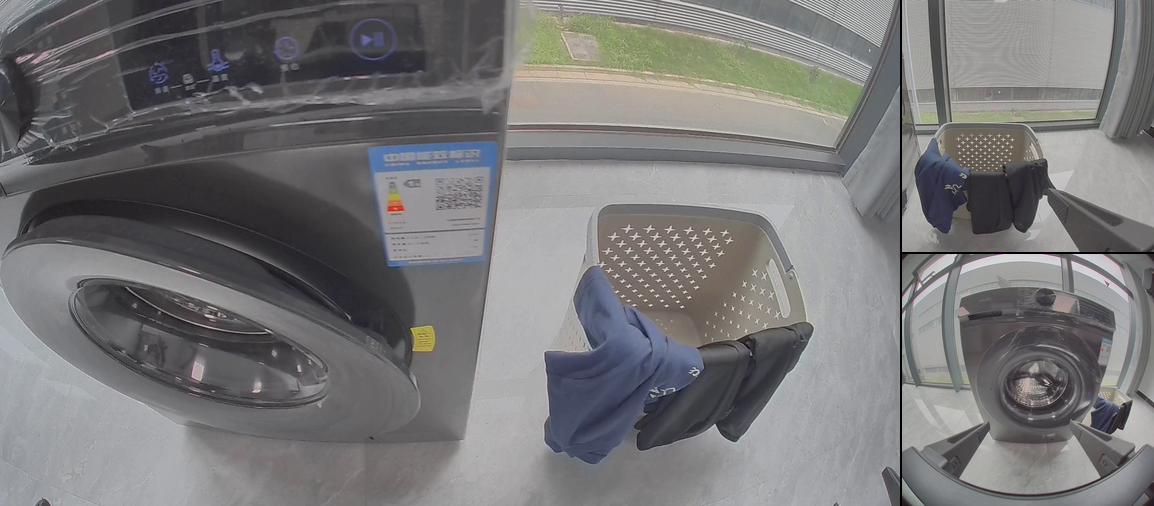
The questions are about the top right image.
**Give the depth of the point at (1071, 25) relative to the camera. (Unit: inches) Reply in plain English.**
The point at (1071, 25) appears at a camera distance of 43 inches.

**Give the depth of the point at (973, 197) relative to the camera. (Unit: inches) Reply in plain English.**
The point at (973, 197) appears at a camera distance of 17 inches.

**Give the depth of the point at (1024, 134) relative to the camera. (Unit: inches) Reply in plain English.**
The point at (1024, 134) appears at a camera distance of 26 inches.

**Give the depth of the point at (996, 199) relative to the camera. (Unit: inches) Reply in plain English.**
The point at (996, 199) appears at a camera distance of 17 inches.

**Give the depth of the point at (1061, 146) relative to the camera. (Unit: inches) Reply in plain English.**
The point at (1061, 146) appears at a camera distance of 48 inches.

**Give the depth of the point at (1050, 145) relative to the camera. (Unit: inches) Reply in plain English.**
The point at (1050, 145) appears at a camera distance of 47 inches.

